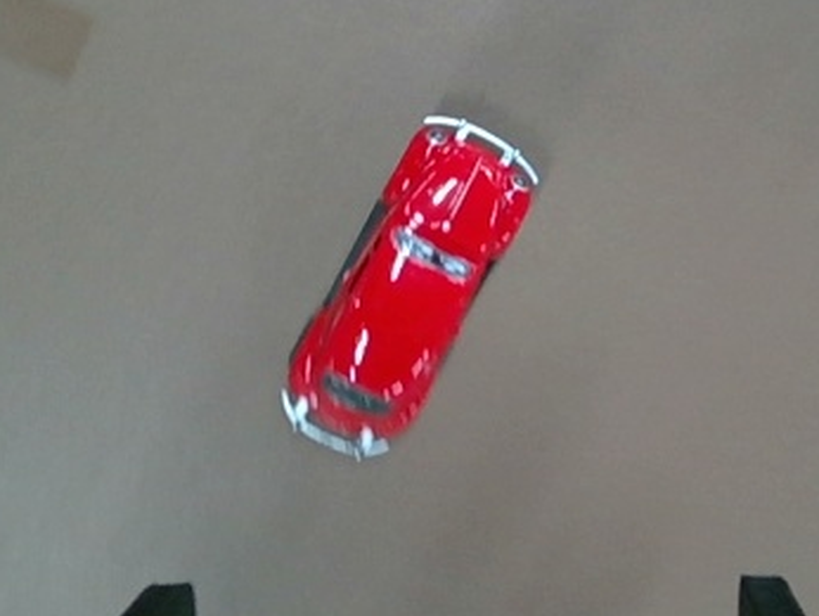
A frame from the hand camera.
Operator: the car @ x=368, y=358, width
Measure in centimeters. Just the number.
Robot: 4.2
